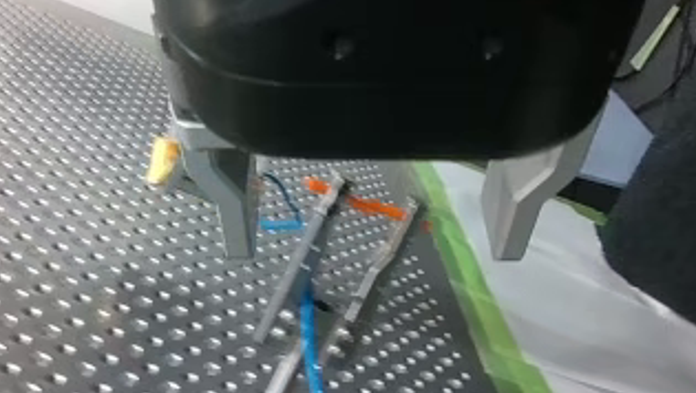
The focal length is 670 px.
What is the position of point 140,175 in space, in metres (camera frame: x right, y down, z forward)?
(-0.152, -0.015, 0.488)

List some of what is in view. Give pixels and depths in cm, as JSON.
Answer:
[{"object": "upright post", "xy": [297, 261], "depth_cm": 19.8}]

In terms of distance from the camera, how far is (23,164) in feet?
1.435

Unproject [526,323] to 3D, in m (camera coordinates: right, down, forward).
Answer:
(0.145, 0.103, 0.551)

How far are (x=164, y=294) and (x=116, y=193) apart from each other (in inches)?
4.26

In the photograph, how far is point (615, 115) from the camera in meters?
1.211

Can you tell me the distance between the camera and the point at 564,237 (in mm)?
821

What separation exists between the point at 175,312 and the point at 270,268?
9.2 centimetres

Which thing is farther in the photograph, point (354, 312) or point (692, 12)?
point (692, 12)

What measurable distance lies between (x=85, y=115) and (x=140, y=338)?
26.0 cm

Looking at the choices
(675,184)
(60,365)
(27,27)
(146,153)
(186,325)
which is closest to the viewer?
(60,365)

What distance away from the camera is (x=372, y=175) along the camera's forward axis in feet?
2.279

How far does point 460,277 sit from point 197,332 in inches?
10.67

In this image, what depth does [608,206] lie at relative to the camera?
985 millimetres

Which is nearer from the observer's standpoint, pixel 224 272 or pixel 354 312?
pixel 354 312

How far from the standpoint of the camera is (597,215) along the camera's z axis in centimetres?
97.1

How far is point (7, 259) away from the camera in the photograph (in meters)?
0.351

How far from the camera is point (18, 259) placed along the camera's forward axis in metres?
0.353
